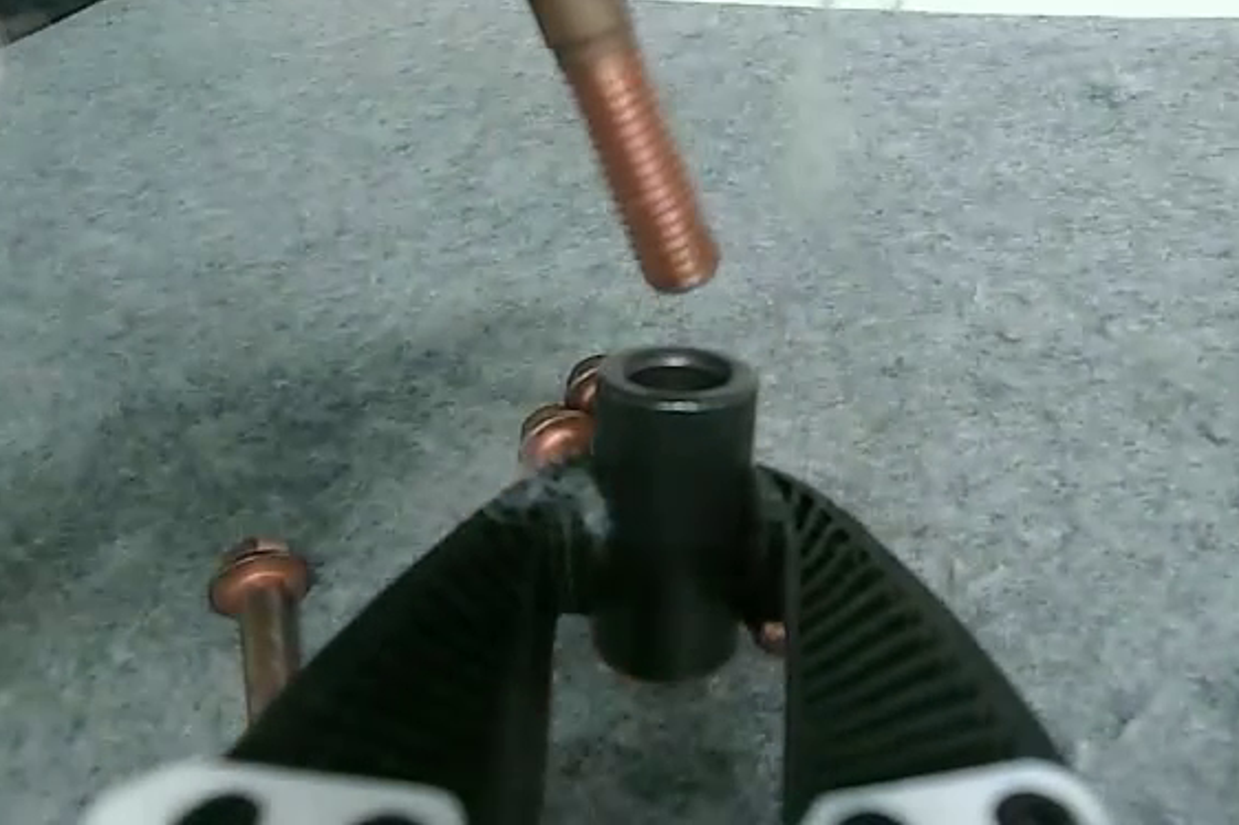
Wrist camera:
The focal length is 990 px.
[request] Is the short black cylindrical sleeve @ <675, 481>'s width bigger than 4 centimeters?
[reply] No
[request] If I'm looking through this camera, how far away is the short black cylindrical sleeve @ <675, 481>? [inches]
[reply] Around 4 inches.
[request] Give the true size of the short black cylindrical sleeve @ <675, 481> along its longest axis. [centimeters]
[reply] It's about 4 centimeters long.
